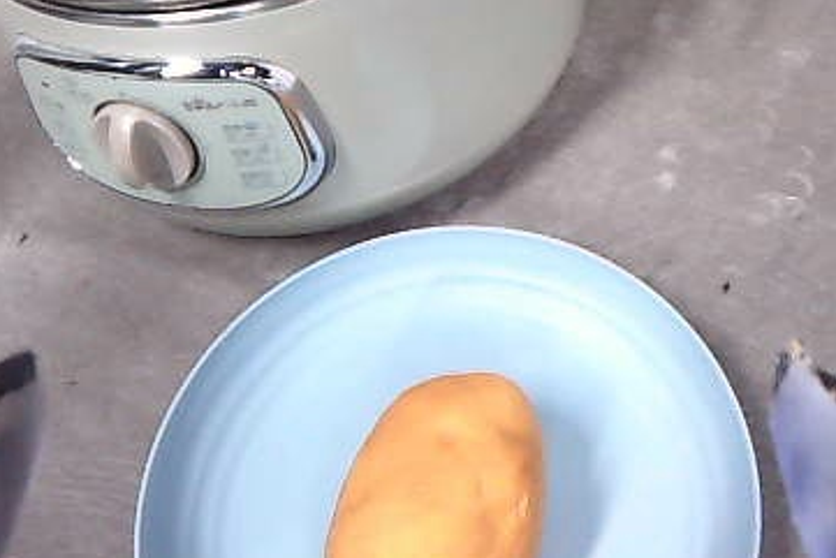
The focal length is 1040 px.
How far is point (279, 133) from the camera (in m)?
0.363
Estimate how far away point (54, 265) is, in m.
0.456
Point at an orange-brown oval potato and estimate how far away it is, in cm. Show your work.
Location: (436, 524)
Endpoints: (334, 520), (540, 520)
Size in the image = 540 - 334 = 206 px
Actual size ≈ 6.0 cm
Distance from the camera = focal length · actual size / size in the image = 1040 · 6.0 / 206 = 30.3 cm
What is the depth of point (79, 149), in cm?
39.8
